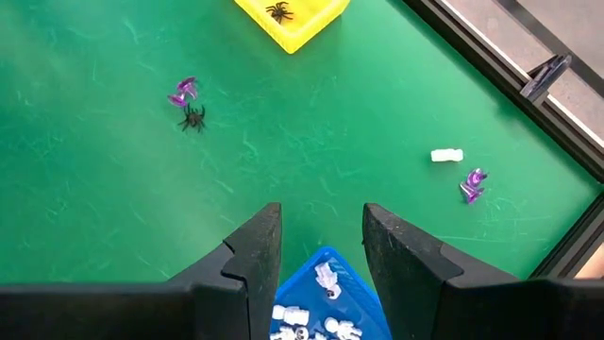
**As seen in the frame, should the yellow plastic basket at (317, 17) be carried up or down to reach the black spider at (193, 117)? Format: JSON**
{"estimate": "down"}

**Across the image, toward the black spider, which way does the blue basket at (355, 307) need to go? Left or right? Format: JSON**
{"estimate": "left"}

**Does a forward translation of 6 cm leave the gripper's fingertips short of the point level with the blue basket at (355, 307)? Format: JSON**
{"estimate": true}

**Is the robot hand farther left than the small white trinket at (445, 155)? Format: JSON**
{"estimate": true}

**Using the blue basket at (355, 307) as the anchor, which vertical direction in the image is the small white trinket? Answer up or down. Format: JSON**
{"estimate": "up"}

